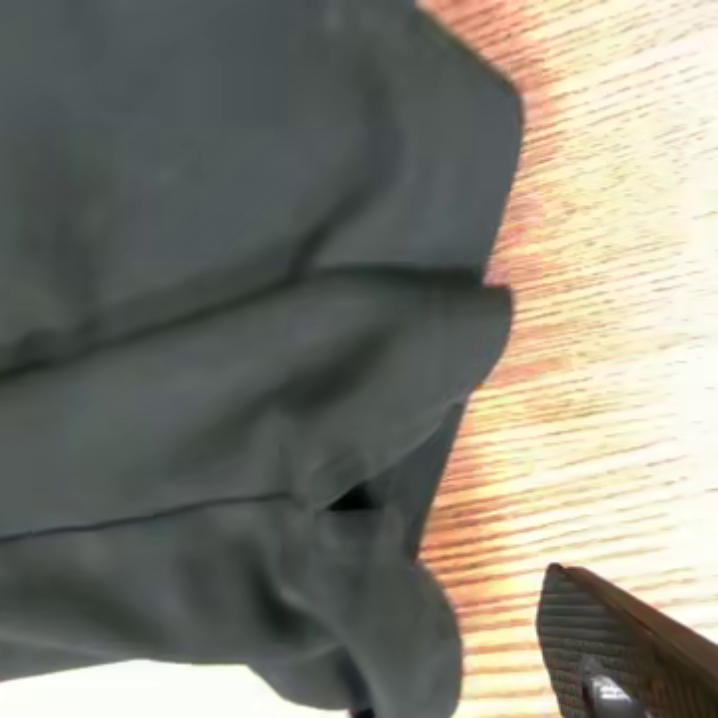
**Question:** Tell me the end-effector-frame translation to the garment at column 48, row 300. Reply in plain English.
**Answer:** Estimate: 67 millimeters to the left, 9 millimeters up and 104 millimeters forward.

